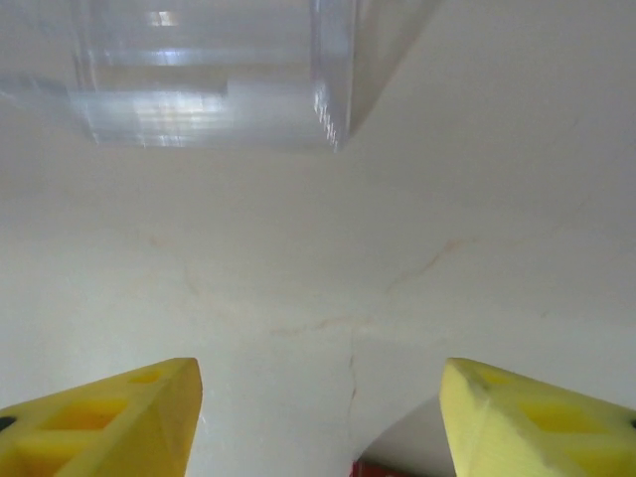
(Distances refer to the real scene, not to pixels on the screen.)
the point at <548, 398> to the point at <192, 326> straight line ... 0.142 m.
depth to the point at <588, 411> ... 0.066 m.
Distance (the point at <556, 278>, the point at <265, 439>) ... 0.143 m.
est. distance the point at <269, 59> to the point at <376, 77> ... 0.037 m.
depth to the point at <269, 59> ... 0.134 m.
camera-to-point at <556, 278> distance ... 0.136 m.
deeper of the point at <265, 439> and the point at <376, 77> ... The point at <265, 439>.
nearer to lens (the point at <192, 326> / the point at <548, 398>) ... The point at <548, 398>.
